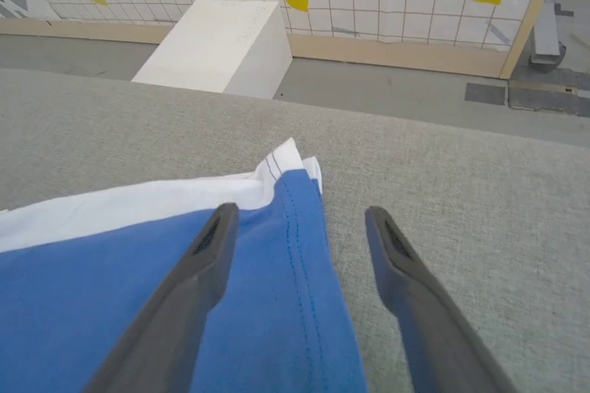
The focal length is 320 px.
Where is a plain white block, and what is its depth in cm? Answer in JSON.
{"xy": [218, 48], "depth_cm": 64.3}
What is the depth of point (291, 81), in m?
0.771
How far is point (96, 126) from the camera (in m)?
0.261
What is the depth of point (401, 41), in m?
0.654
